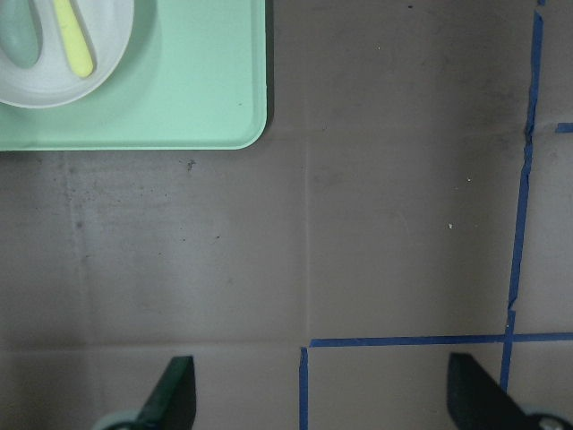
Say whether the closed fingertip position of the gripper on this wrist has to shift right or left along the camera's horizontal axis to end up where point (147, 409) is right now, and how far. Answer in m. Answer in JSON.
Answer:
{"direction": "left", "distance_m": 0.050}

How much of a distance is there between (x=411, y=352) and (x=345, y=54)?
1.122 feet

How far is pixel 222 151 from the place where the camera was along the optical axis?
434 millimetres

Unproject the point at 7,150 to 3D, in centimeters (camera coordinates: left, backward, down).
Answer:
(29.8, -43.1, -6.4)

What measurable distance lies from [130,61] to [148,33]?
1.28 inches

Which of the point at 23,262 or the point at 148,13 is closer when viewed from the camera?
the point at 148,13

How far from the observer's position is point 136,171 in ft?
1.43

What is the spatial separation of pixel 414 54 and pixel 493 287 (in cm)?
27.2

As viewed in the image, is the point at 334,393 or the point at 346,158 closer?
the point at 346,158

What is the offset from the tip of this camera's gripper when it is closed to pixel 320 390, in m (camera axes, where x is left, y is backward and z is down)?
(-0.024, -0.335, 0.153)

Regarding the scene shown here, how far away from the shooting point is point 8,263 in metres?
0.46

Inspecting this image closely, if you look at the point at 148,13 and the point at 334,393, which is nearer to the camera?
the point at 148,13

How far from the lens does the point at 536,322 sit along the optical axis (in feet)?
1.57

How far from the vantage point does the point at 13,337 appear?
1.561ft

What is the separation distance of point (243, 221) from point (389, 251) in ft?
0.54

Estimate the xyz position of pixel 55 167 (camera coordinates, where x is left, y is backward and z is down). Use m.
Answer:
(0.249, -0.435, -0.047)

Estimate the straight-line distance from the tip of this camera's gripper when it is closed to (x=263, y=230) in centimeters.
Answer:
29.8

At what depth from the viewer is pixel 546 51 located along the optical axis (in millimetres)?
417

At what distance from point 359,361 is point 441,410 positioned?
0.12m

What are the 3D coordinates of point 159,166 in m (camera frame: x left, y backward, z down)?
(0.139, -0.436, -0.048)

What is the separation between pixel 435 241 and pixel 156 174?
1.022 feet

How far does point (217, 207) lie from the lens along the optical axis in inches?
17.56

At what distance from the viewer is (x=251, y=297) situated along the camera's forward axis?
1.537ft

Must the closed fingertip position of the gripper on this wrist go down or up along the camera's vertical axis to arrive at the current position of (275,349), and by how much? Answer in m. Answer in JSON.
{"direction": "down", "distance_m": 0.100}

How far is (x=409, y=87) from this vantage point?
42.2 centimetres
